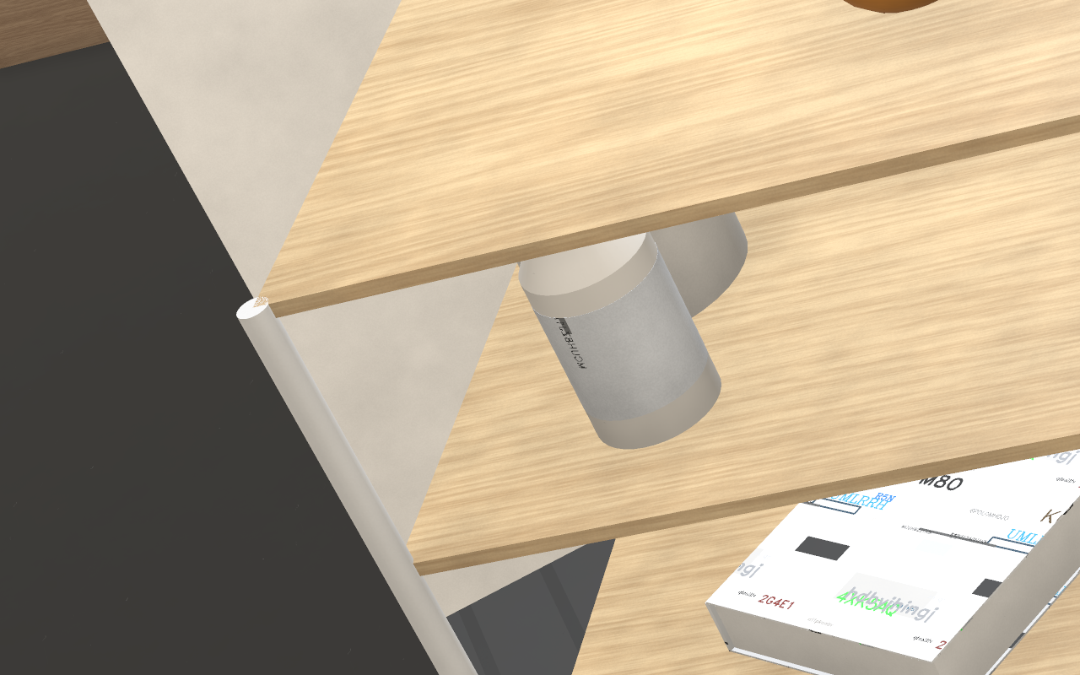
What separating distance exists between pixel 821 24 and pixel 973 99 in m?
0.110

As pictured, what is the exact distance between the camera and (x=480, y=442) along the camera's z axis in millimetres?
1474

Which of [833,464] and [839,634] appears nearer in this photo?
[833,464]

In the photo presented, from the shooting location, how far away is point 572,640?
1821 mm

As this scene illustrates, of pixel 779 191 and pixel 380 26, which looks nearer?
pixel 779 191

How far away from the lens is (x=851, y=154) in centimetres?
126.4

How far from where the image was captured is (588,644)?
1.564 meters

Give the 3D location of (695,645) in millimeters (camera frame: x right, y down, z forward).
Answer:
(67, 133, 1530)

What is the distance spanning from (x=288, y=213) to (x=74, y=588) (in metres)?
1.870

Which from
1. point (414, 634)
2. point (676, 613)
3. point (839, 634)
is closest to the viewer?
point (839, 634)

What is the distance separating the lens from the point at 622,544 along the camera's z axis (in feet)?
5.300

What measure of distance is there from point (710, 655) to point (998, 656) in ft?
0.463

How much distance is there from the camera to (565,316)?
4.557 ft

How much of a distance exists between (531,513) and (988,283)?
204 mm

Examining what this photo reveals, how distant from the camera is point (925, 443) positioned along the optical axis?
1341 mm

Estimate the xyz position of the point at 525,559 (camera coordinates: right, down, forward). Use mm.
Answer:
(-8, 124, 1974)

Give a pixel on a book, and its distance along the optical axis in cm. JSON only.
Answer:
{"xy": [909, 574], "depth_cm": 145.8}

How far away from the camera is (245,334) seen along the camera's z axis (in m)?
3.950
